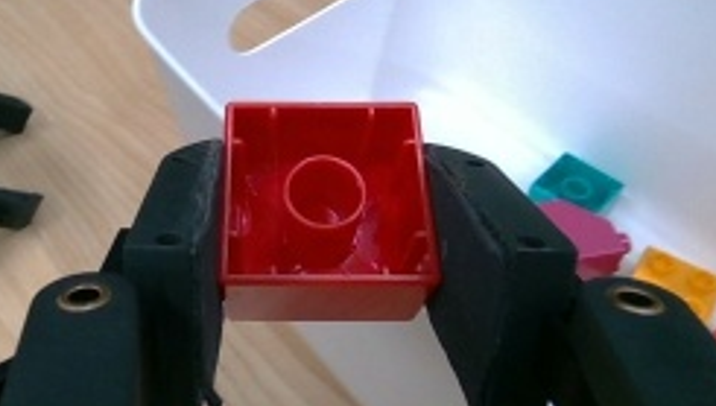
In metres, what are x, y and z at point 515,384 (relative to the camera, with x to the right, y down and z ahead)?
(0.019, 0.022, 0.083)

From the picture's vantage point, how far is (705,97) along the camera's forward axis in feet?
0.891

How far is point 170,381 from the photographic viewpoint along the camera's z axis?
7.8 centimetres

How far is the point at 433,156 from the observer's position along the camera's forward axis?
0.103 m

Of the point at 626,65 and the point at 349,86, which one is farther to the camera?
the point at 349,86

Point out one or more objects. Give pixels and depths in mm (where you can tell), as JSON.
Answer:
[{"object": "teal brick", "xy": [571, 182], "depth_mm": 319}, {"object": "orange brick", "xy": [679, 276], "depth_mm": 290}, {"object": "pink brick", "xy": [585, 235]}, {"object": "bin", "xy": [591, 1], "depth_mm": 284}]

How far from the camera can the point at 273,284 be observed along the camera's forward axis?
9.2 cm

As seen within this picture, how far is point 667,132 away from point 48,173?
32.7 centimetres

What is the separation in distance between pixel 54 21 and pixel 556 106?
36.1cm

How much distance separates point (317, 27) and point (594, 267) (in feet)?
0.542

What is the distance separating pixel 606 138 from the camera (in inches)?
12.60

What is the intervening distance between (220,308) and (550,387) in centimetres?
4.5

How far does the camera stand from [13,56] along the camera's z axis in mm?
428

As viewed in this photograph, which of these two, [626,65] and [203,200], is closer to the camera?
[203,200]

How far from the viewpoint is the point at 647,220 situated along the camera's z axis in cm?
32.4

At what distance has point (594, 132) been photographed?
323 millimetres

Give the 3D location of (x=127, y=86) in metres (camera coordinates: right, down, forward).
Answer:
(-0.154, -0.078, 0.405)

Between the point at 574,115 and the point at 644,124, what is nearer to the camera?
the point at 644,124
